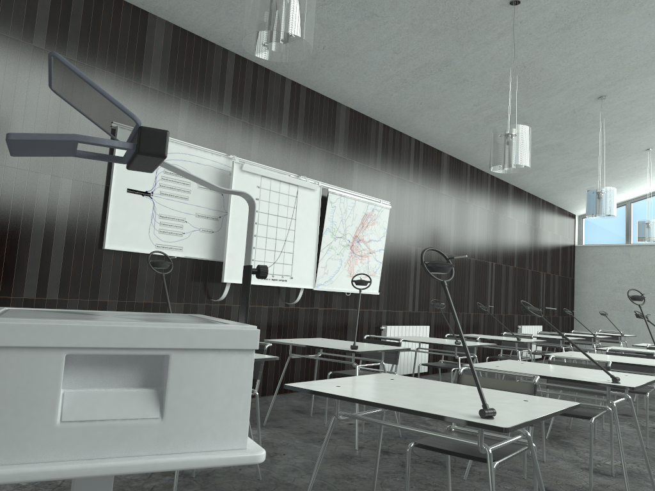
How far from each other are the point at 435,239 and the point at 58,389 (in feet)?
24.3

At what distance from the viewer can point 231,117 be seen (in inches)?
210

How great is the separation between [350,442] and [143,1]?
381 cm

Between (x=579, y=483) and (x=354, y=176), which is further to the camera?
(x=354, y=176)

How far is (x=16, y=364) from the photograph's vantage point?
1.02m

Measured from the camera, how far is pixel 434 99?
688 cm

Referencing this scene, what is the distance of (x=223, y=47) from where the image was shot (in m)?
5.31

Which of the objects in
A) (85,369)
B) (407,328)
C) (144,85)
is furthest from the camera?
(407,328)

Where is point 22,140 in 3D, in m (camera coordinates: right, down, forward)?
(-0.64, -0.22, 1.19)

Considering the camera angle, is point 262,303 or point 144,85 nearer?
point 144,85

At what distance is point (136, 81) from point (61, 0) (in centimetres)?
75

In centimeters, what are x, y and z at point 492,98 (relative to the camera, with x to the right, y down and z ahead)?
(207, -184, 710)

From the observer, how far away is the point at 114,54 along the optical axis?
4.46 meters

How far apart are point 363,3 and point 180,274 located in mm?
2884

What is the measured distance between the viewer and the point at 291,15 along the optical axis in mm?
2763

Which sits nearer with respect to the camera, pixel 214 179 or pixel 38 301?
pixel 38 301

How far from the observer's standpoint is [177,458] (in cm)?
111

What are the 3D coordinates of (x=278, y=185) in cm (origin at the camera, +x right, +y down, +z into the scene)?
(-47, -58, 545)

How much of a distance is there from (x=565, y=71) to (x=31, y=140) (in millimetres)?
6806

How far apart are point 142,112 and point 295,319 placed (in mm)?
2550

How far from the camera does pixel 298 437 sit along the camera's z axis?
4.06m

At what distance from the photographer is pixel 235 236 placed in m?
5.01

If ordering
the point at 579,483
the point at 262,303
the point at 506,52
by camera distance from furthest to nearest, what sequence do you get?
1. the point at 506,52
2. the point at 262,303
3. the point at 579,483
